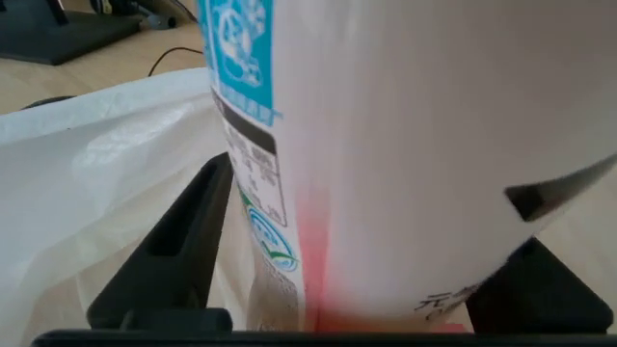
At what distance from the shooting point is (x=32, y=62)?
0.40m

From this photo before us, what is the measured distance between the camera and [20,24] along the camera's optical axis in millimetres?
479

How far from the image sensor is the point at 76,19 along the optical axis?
0.51m

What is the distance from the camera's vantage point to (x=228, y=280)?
0.16 m

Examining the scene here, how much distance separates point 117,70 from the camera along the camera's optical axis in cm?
40.2

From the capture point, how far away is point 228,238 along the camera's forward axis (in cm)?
17.6

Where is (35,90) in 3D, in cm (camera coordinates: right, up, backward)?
(-30.5, 9.5, -35.4)

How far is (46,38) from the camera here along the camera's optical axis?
44.6 cm

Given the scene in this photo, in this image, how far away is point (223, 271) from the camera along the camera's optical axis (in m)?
0.16

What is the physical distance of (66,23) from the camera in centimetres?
48.5

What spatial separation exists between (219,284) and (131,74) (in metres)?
0.34

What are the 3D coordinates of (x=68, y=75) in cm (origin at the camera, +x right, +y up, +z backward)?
(-29.2, 12.2, -38.7)

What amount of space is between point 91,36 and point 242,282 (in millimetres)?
485

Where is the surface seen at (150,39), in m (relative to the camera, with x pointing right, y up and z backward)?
(-0.244, 0.214, -0.495)
